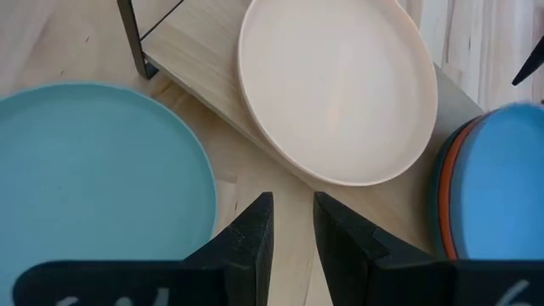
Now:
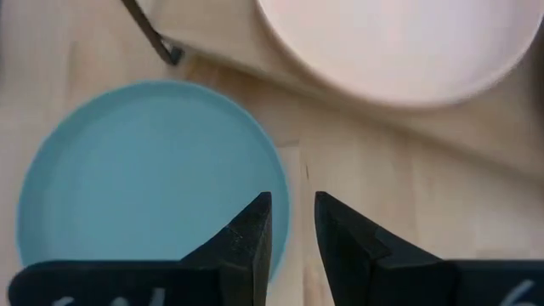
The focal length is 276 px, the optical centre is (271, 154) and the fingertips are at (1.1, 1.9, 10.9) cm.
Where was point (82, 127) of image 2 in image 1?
[28, 108]
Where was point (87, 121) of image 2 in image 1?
[38, 104]
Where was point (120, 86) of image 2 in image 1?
[83, 81]
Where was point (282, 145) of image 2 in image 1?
[221, 178]
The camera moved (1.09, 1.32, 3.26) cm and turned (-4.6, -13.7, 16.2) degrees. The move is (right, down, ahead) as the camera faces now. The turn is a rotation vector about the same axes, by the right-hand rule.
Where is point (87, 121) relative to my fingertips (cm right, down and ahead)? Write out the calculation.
In image 1: (38, 104)
Lens distortion: small
Corrected for the turn = (38, 104) rotated by (4.6, 13.7, -16.2) degrees = (125, 140)
Parallax in x = 125 - 87 = 38 px
Pixels from centre = 125 - 271 = -146 px
Depth = (focal length · move right - pixels from centre · move ahead) / parallax = (276 · 1.09 - (-146) · 3.26) / 38 = (300.84 - (-475.96)) / 38 = 776.8 / 38 = 20.4 cm
Right of the camera ≈ -13.8 cm
Down from the camera ≈ -2.5 cm
From the fingertips = (right, down, depth) - fingertips = (-13.8, -2.5, 20.4) - (1.1, 1.9, 10.9) = (-14.9, -4.4, 9.5) cm
Between the fingers? no
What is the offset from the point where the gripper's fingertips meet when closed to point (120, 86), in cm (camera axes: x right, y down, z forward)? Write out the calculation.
In image 1: (83, 81)
Lens distortion: small
Corrected for the turn = (83, 81) rotated by (4.6, 13.7, -16.2) degrees = (151, 109)
Parallax in x = 151 - 120 = 31 px
Pixels from centre = 151 - 271 = -120 px
Depth = (focal length · move right - pixels from centre · move ahead) / parallax = (276 · 1.09 - (-120) · 3.26) / 31 = (300.84 - (-391.2)) / 31 = 692.04 / 31 = 22.3 cm
Right of the camera ≈ -12.4 cm
Down from the camera ≈ -5.6 cm
From the fingertips = (right, down, depth) - fingertips = (-12.4, -5.6, 22.3) - (1.1, 1.9, 10.9) = (-13.5, -7.5, 11.4) cm
Between the fingers? no
